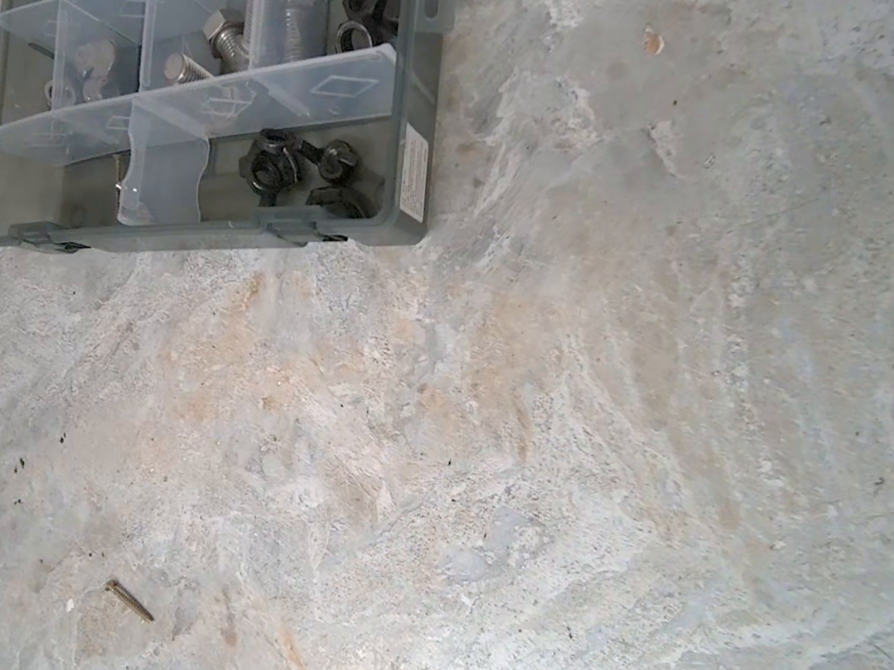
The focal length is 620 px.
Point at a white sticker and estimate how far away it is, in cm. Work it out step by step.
Location: (411, 191)
Opposite edges: (411, 215), (417, 130)
Span in pixels = sqrt((417 - 411)^2 + (215 - 130)^2) = 85 px
True span: about 3.5 cm
Depth = focal length * true span / span in pixels = 620 * 3.5 / 85 = 25.5 cm
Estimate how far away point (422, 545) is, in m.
0.295
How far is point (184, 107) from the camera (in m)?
0.326
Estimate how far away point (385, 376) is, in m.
0.310
